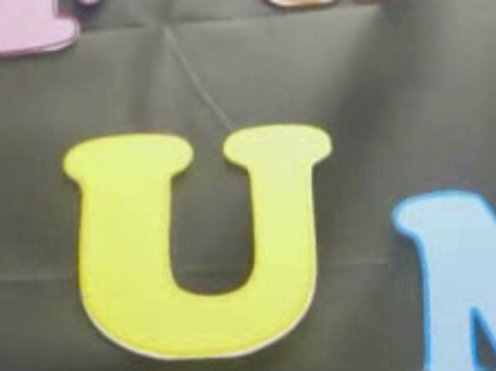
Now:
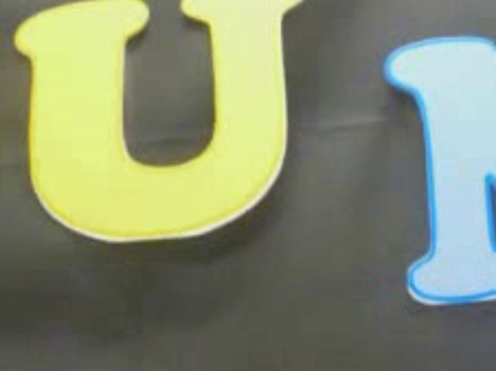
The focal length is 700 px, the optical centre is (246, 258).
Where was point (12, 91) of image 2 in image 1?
[60, 212]
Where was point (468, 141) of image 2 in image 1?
[458, 281]
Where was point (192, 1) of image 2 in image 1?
[232, 146]
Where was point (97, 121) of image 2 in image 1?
[146, 250]
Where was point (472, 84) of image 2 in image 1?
[464, 233]
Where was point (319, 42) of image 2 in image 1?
[338, 187]
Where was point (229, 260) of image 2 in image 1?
out of view
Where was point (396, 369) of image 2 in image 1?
out of view
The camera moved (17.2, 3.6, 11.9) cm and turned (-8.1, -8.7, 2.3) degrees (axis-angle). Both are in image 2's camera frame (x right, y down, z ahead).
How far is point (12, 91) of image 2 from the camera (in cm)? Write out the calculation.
In image 1: (60, 212)
Lens distortion: too large to triangulate
Depth by eye ≈ 79.7 cm
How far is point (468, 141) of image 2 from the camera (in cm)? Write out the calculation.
In image 1: (458, 281)
Lens distortion: too large to triangulate
Depth by eye ≈ 70.7 cm
